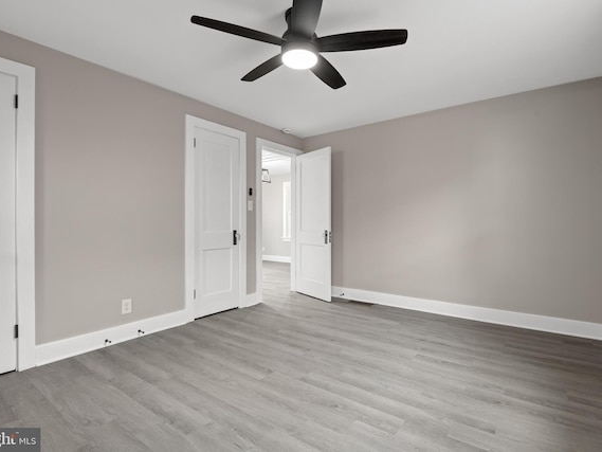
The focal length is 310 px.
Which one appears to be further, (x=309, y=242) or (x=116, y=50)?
(x=309, y=242)

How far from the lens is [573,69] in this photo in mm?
2864

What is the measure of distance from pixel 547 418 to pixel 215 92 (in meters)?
3.90

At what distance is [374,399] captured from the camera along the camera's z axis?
2035 millimetres

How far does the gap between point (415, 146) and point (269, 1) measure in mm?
2736

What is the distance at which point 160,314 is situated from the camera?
3.34m

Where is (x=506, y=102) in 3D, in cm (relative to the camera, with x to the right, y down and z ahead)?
(230, -138, 348)

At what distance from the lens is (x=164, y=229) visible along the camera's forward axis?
338 centimetres

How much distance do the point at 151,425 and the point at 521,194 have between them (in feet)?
12.9

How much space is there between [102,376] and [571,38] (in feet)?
14.4

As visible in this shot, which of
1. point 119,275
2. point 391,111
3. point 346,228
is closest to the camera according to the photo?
point 119,275

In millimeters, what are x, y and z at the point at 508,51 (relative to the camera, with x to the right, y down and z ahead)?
(1725, -1450, 2586)

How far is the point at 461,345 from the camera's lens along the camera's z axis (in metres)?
2.92

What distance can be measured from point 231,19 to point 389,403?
9.24ft

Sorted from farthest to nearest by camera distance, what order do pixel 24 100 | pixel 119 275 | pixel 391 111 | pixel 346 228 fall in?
pixel 346 228
pixel 391 111
pixel 119 275
pixel 24 100

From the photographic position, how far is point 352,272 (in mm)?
4738

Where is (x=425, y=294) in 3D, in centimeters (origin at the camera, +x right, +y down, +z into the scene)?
(162, 89, 404)

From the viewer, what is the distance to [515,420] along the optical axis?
5.90 feet

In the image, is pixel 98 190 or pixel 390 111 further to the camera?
pixel 390 111

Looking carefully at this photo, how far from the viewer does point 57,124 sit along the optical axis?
2.63m

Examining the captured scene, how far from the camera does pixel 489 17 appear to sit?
7.08 feet

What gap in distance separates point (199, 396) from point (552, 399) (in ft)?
7.54

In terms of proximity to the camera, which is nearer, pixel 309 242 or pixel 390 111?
pixel 390 111
